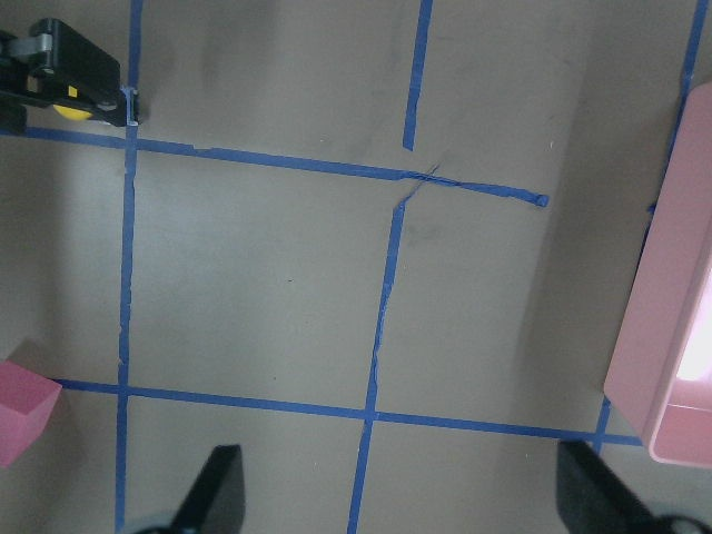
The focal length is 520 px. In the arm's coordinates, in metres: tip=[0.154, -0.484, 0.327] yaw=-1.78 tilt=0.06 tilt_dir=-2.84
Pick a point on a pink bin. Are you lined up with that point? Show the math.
Pink bin: pixel (659, 383)
Going straight down, the gripper lands at: (364, 278)
Offset right in the image ≈ 0.233 m
Offset up in the image ≈ -0.078 m
Image right, in the arm's axes = (cos(yaw), sin(yaw)) = (cos(-1.78), sin(-1.78)) = (-0.208, -0.978)
Image up, in the arm's axes = (-sin(yaw), cos(yaw)) = (0.978, -0.208)
Move = offset right · image right + offset up · image up = 0.233 · (-0.208, -0.978) + (-0.078) · (0.978, -0.208) = (-0.125, -0.212) m
Target = tip + move = (0.154, -0.484) + (-0.125, -0.212) = (0.029, -0.696) m
Length of the move = √((-0.125)² + (-0.212)²) = 0.246 m
Lined up (within 0.02 m)? 0.246 ≥ 0.02, so no
